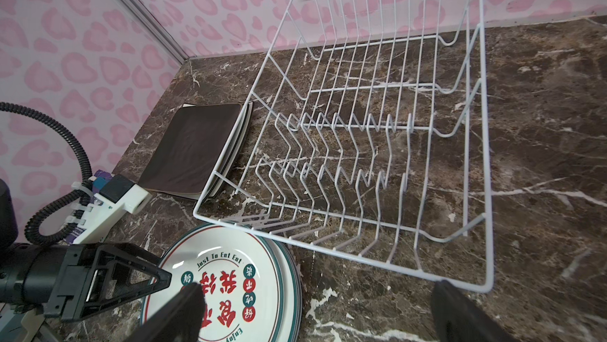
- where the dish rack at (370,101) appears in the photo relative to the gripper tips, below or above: Above.
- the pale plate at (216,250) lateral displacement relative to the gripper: Left: 15 centimetres.
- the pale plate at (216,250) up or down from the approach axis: Down.
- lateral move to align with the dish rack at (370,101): Right: 11 centimetres.
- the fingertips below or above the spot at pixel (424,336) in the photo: Above.
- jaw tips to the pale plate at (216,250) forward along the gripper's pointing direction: 21 centimetres.
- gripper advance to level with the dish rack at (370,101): 38 centimetres.
